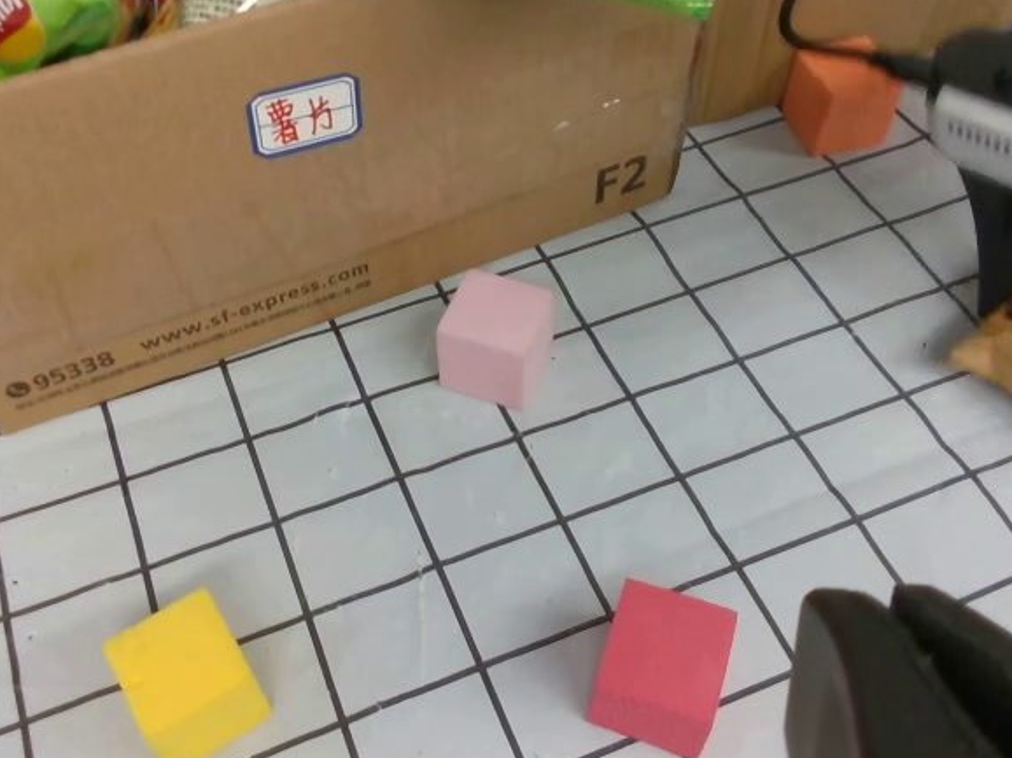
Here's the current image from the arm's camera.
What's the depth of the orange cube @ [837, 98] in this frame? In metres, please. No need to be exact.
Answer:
about 0.47 m
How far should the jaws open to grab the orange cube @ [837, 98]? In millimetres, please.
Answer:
about 51 mm
